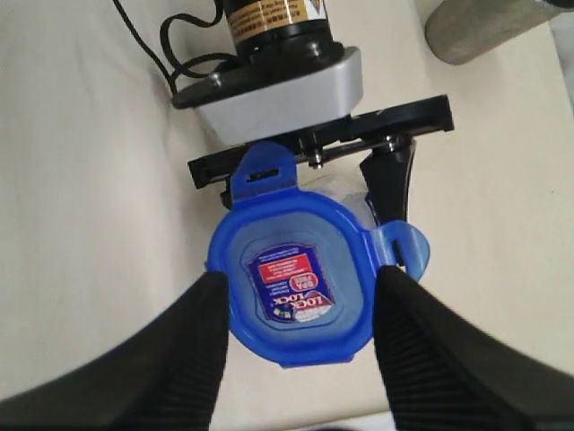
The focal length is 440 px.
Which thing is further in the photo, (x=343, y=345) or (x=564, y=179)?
(x=564, y=179)

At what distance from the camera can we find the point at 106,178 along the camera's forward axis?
31.7 cm

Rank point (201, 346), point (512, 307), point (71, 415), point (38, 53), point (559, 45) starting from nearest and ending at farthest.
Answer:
point (71, 415), point (201, 346), point (38, 53), point (512, 307), point (559, 45)

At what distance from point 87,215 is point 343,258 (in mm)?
213

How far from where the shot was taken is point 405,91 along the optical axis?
0.40m

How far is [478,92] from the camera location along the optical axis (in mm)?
427

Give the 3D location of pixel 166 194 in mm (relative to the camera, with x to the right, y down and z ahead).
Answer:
(-88, -2, 327)

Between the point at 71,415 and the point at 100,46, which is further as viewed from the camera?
the point at 100,46

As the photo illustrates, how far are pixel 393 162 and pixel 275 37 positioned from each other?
9.0 centimetres

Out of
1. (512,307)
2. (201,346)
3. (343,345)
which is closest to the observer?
(201,346)

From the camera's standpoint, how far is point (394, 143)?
232mm

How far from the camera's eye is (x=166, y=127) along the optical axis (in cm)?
33.5

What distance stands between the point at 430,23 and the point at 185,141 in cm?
25.5

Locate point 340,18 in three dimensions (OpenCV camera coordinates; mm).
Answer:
(48, -159, 395)

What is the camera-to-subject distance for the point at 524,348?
39.2 centimetres

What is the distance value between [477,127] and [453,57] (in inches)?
2.73

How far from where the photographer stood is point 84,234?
12.10 inches

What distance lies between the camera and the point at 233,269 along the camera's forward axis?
0.18m

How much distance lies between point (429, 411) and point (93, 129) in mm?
304

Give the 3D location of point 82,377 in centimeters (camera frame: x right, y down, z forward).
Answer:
(-3.0, 2.7, 6.6)

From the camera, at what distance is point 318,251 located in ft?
0.56

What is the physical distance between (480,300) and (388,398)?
31.9cm

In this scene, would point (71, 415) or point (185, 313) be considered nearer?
point (71, 415)
